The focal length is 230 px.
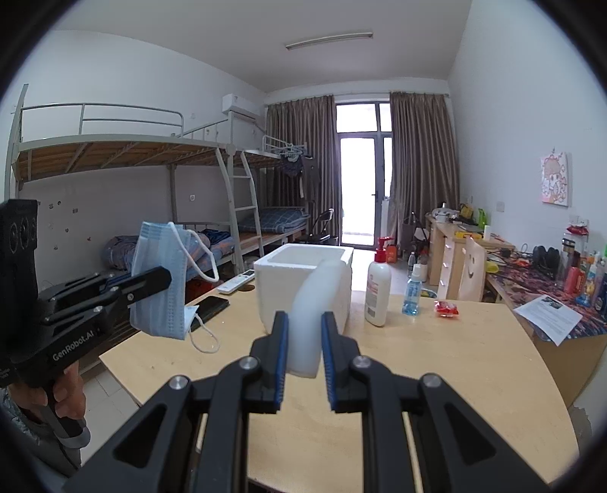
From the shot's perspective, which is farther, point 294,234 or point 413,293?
point 294,234

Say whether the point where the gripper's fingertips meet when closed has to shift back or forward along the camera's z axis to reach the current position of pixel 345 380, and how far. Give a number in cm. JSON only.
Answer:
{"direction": "back", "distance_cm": 5.6}

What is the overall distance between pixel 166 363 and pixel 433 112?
163.96 inches

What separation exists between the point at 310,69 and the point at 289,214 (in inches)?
98.86

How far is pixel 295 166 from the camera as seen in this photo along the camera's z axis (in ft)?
9.702

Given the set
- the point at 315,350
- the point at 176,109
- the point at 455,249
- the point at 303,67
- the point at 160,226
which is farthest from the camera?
the point at 303,67

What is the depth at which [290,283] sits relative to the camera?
0.420m

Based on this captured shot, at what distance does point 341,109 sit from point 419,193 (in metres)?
2.003

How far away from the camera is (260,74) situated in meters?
2.951

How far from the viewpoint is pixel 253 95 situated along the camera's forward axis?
344.0 centimetres

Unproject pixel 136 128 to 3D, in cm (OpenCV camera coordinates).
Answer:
(-188.5, -146.1, 179.1)

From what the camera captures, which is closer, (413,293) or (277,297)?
(277,297)

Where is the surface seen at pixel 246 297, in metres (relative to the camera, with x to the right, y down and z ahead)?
(-0.168, 0.113, 0.655)

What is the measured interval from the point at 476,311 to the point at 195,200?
3131mm

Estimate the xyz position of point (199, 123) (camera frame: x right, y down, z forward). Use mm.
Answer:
(-1432, -1839, 2557)

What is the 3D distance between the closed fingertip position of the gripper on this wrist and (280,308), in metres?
0.324

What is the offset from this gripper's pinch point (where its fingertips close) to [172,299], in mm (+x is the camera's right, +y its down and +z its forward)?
(-107, -4, 35)

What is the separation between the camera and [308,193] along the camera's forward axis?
3.650 metres

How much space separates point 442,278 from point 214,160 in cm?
278.2

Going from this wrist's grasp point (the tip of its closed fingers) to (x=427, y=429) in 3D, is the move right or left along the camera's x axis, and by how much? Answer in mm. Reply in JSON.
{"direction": "right", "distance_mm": 36}

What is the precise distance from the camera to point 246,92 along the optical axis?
322.8cm

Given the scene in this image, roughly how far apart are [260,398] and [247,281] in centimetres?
72.1

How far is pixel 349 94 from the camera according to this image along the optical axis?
323.0cm

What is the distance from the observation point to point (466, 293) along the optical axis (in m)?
0.989

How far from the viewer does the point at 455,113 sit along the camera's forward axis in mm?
2505

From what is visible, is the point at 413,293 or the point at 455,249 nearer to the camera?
the point at 413,293

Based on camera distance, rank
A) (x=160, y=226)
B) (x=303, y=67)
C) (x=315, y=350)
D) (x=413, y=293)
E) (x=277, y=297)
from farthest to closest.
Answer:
(x=303, y=67) → (x=413, y=293) → (x=277, y=297) → (x=160, y=226) → (x=315, y=350)
